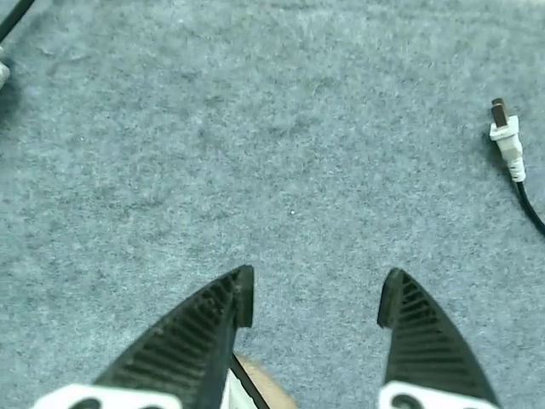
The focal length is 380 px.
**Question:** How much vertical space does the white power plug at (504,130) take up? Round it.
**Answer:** About 2 centimeters.

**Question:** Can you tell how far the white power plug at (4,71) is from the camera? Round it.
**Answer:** About 21 centimeters.

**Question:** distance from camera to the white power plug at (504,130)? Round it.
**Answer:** About 22 centimeters.

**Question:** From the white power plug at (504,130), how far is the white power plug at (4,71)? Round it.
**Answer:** About 28 centimeters.

